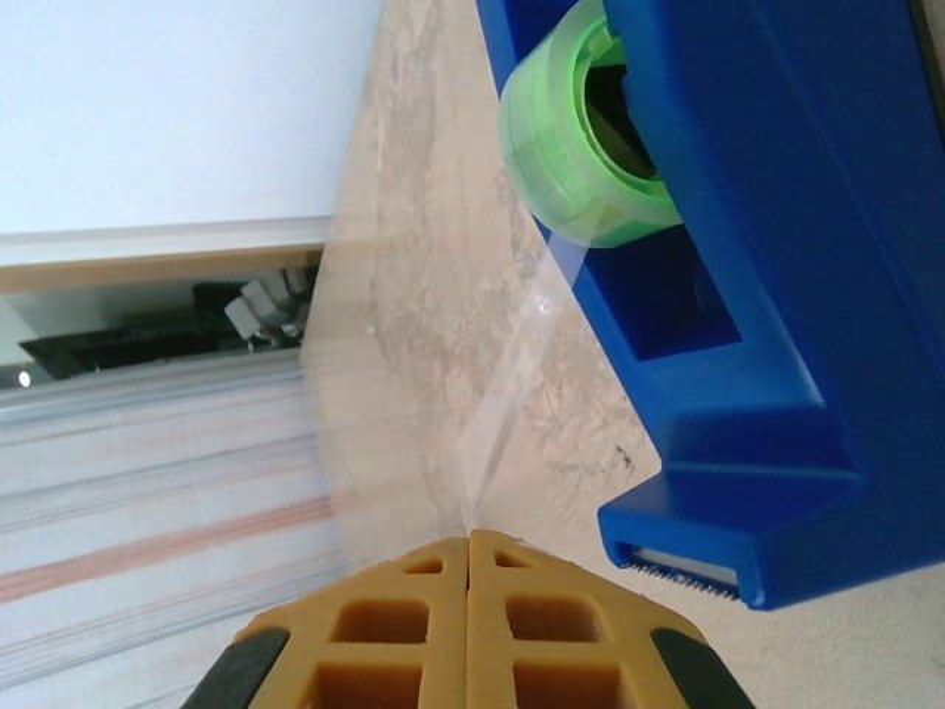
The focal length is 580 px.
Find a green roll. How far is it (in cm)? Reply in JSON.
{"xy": [583, 126], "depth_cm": 10.0}
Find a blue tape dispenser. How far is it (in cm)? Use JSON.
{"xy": [798, 296], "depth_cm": 9.5}
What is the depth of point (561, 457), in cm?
26.6
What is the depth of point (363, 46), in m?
0.50
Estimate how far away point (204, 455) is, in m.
0.90
